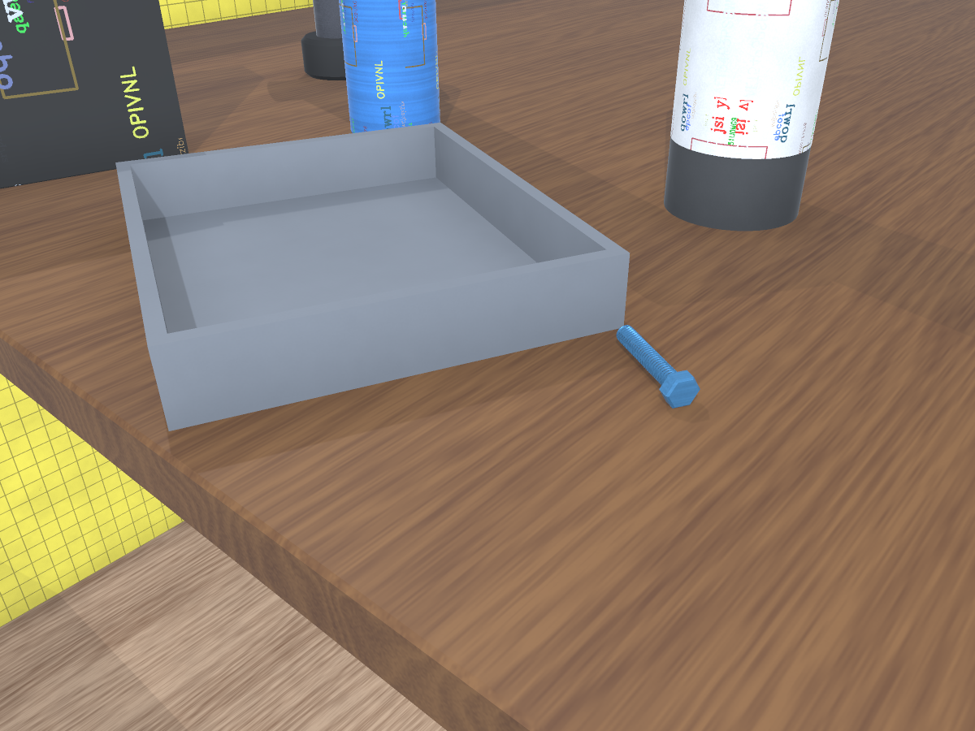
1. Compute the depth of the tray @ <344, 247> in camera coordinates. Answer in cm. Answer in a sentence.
The tray @ <344, 247> appears at a camera distance of 43.7cm.
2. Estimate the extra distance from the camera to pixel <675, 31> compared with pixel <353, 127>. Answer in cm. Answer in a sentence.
Measured from the camera, pixel <675, 31> sits behind pixel <353, 127> by 37.6cm.
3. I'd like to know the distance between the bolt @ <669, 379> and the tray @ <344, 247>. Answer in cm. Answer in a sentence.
Taking depth into account, the bolt @ <669, 379> and the tray @ <344, 247> are 20.2cm apart.
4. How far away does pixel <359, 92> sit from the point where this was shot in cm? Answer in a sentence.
The camera sees pixel <359, 92> at a depth of 58.5cm.
